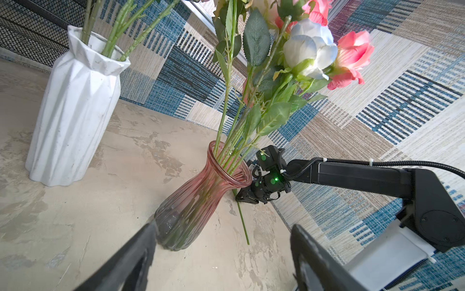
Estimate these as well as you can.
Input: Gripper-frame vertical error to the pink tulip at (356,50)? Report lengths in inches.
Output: Up 3.6 inches
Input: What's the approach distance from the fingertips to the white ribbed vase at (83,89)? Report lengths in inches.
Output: About 6.2 inches
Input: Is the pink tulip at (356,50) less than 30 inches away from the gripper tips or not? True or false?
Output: True
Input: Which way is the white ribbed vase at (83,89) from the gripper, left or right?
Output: Left
